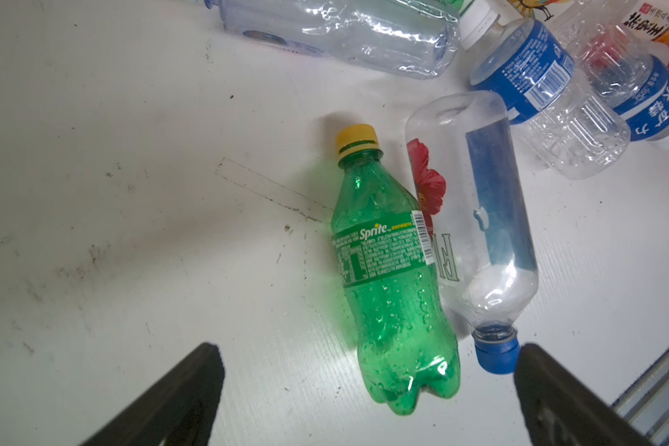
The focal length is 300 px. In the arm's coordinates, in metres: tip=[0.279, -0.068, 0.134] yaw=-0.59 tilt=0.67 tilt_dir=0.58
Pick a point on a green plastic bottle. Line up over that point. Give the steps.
Green plastic bottle: pixel (388, 285)
Where the gripper would land: (314, 294)
Error right in the picture ≈ 0.033 m
Error up in the picture ≈ 0.012 m
Picture right, in the arm's axes = (cos(yaw), sin(yaw)) = (cos(-0.59), sin(-0.59)) = (0.831, -0.556)
Picture up, in the arm's axes = (-sin(yaw), cos(yaw)) = (0.556, 0.831)
Move = error right · picture right + error up · picture up = 0.033 · (0.831, -0.556) + 0.012 · (0.556, 0.831) = (0.034, -0.008) m
Goal = tip + move = (0.279, -0.068) + (0.034, -0.008) = (0.313, -0.076) m
Distance to move = √(0.034² + (-0.008)²) = 0.035 m
Lined up before moving (within 0.02 m)? 0.035 ≥ 0.02, so no
